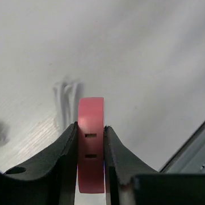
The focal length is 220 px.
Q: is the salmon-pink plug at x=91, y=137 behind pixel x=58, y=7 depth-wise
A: No.
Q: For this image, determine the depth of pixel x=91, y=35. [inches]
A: 17.0 inches.
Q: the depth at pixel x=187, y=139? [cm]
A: 41.7 centimetres.
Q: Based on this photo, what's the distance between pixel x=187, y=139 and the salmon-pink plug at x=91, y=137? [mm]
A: 346 millimetres.
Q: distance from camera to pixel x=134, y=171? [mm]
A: 77 millimetres.
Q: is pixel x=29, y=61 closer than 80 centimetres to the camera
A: Yes.
